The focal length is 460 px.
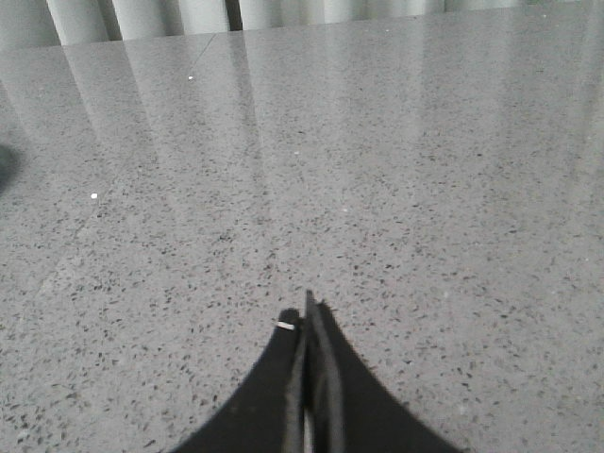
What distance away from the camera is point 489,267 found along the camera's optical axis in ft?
0.685

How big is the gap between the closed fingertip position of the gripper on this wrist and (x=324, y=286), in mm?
91

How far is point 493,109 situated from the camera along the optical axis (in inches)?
13.89

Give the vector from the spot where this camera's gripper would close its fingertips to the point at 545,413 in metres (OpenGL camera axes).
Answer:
(0.076, -0.031, -0.033)

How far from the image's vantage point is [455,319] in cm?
18.5

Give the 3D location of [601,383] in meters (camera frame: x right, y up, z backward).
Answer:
(0.101, -0.056, -0.157)

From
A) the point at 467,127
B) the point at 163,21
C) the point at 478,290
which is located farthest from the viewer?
the point at 163,21

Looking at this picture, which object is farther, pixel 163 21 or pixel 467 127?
pixel 163 21

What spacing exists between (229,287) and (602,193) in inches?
7.90

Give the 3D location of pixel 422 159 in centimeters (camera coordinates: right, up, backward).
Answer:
(7.9, 3.5, -29.7)

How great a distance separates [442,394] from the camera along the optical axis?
0.158m

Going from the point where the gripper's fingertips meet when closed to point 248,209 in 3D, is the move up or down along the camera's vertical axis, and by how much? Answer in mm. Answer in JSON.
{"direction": "up", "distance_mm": 35}

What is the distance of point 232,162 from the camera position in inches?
12.43

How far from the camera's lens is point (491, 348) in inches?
6.78

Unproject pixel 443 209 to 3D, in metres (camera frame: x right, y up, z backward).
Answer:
(0.077, 0.004, -0.250)

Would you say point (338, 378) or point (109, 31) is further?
point (109, 31)

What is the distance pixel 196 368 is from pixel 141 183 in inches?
6.37

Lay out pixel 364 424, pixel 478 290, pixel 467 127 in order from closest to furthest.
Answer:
pixel 364 424
pixel 478 290
pixel 467 127

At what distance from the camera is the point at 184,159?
326 millimetres

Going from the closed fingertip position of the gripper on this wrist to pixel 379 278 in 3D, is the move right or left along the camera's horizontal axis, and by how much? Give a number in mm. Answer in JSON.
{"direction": "right", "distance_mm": 33}

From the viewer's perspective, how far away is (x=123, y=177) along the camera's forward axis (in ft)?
1.019

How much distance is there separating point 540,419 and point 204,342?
0.121m

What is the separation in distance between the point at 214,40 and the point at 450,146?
1.386 ft

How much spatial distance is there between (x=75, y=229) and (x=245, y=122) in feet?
0.532

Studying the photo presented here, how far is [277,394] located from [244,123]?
0.317 m

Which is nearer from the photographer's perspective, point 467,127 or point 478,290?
point 478,290

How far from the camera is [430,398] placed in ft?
0.517
